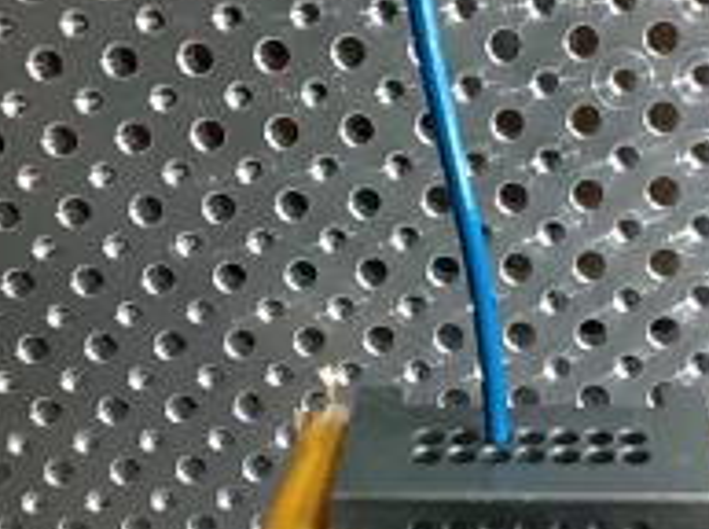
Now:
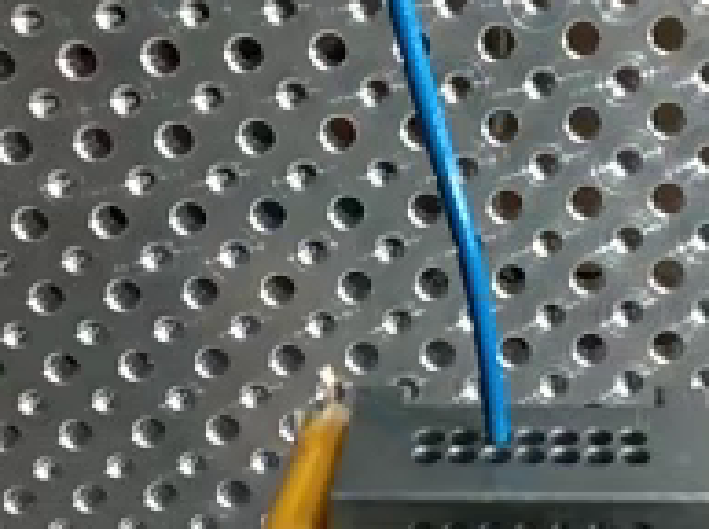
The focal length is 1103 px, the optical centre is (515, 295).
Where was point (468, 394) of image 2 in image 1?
hidden
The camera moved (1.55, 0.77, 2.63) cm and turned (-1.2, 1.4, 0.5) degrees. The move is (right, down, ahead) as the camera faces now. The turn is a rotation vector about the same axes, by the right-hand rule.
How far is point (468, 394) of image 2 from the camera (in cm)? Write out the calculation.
In image 1: hidden, so can't triangulate
Depth ≈ 29.4 cm
